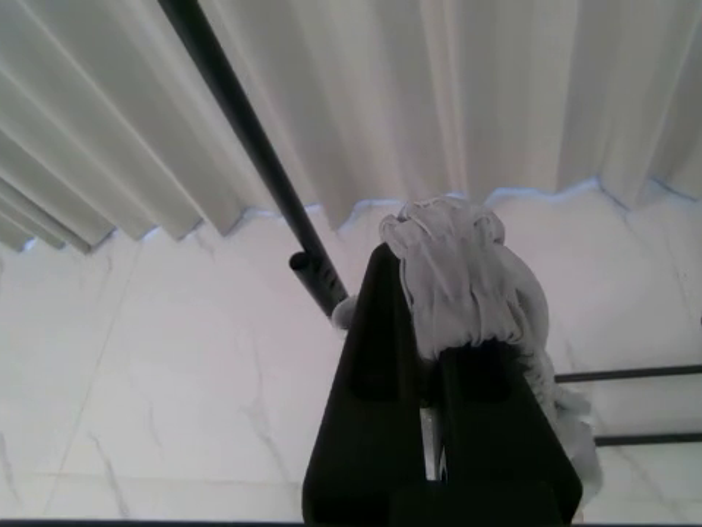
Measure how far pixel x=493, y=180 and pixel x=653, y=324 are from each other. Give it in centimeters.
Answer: ~55 centimeters
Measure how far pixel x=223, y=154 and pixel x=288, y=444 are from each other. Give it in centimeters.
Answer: ~81 centimeters
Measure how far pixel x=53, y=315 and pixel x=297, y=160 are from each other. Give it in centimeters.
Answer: ~102 centimeters
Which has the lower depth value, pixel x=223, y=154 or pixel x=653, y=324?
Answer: pixel x=653, y=324
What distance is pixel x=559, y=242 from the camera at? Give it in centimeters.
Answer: ~129 centimeters
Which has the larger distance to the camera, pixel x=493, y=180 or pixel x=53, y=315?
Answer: pixel x=53, y=315
